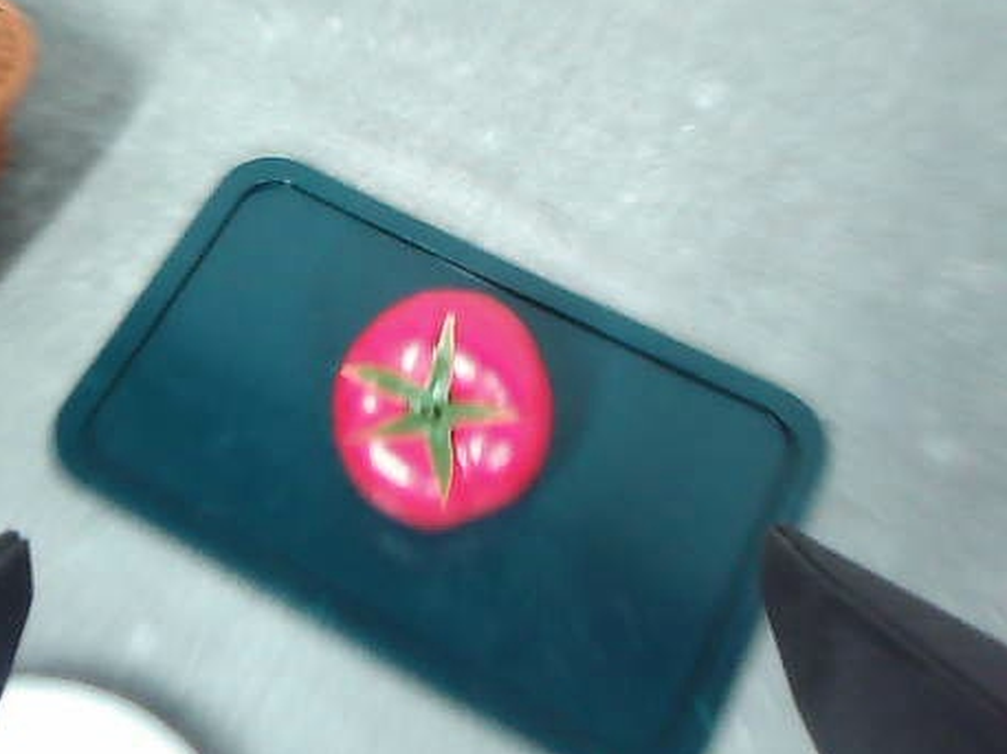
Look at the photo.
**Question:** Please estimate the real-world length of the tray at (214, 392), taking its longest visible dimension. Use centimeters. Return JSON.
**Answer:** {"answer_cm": 26.3}

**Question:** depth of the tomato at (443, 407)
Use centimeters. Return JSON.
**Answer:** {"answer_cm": 31.4}

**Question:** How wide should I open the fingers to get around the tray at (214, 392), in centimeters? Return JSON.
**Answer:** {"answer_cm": 15.4}

